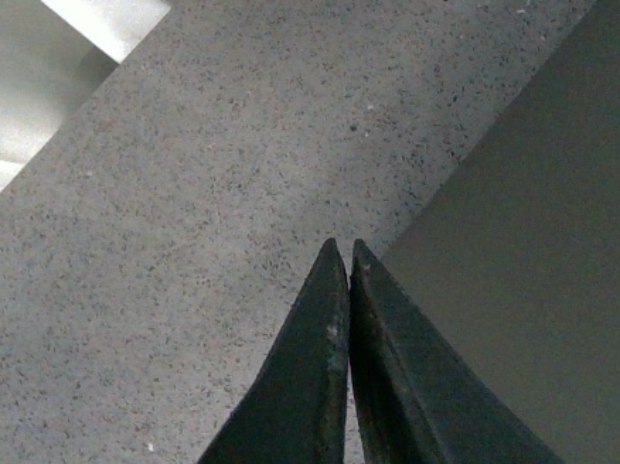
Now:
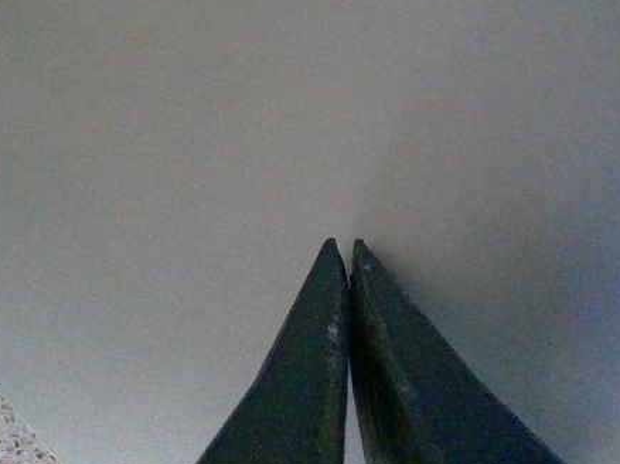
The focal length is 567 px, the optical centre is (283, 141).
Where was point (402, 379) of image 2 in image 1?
on the gripper
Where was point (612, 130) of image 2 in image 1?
out of view
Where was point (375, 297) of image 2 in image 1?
on the gripper
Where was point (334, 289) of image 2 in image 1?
on the gripper
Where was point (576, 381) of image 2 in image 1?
out of view
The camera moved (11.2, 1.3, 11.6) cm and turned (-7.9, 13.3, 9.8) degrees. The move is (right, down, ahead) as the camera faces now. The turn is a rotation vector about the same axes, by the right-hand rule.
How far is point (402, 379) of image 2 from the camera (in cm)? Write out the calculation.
Match in image 1: it moves with the camera, so can't triangulate
Estimated depth ≈ 6.5 cm
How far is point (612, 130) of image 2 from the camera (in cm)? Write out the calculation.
Match in image 1: out of view, so can't triangulate
Estimated depth ≈ 8.8 cm
